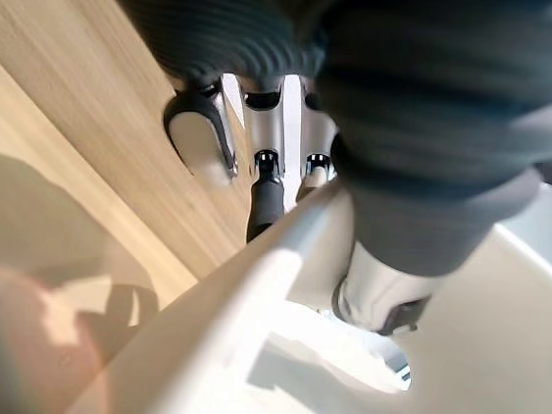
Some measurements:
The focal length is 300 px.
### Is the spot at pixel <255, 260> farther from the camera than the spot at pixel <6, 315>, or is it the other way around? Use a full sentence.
Of the spot at pixel <255, 260> and the spot at pixel <6, 315>, the one with the larger depth is the spot at pixel <6, 315>.

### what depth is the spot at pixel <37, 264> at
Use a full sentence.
The spot at pixel <37, 264> sits 11.3 cm from the camera.

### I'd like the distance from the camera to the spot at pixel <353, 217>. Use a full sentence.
From the viewpoint of this photo, the spot at pixel <353, 217> is 6.6 cm away.

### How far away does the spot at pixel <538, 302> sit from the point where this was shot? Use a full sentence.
From where the picture was taken, the spot at pixel <538, 302> is about 8.0 cm away.

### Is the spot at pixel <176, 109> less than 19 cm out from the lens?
yes

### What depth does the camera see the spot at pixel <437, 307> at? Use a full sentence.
In this image, the depth of the spot at pixel <437, 307> is roughly 9.6 cm.

